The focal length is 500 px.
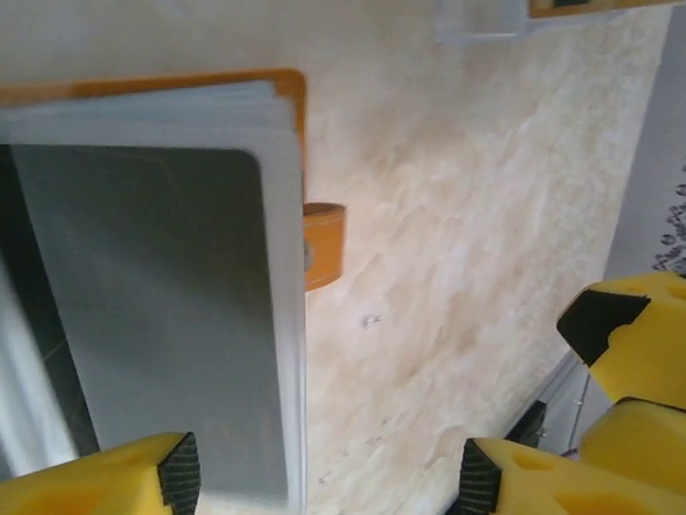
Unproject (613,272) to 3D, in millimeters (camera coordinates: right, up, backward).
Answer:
(334, -19, -628)

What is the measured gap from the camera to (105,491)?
0.220ft

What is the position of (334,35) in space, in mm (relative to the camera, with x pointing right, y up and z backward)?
(-3, 69, -158)

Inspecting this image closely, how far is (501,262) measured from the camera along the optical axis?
12.73 inches

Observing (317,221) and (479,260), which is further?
(479,260)

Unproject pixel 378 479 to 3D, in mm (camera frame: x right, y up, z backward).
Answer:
(20, -125, -277)

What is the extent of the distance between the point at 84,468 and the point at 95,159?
0.177 ft

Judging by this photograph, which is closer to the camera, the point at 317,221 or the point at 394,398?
the point at 317,221

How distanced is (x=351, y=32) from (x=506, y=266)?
0.698 ft

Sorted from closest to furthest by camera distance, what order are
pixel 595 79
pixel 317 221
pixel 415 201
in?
pixel 317 221 → pixel 415 201 → pixel 595 79

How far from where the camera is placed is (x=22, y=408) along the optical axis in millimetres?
103

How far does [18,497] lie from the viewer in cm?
6.4

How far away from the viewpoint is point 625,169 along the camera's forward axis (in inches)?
20.15

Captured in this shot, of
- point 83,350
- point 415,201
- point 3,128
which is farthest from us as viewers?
point 415,201

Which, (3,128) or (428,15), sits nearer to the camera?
(3,128)

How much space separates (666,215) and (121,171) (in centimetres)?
63.2

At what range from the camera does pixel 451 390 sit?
32.2 centimetres

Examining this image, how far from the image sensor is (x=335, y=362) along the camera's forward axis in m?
0.21

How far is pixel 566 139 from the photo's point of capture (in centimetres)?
35.1

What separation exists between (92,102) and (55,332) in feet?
0.16

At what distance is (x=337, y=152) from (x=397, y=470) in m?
0.20

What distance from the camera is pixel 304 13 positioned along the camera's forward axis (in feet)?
0.48

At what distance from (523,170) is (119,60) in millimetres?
253
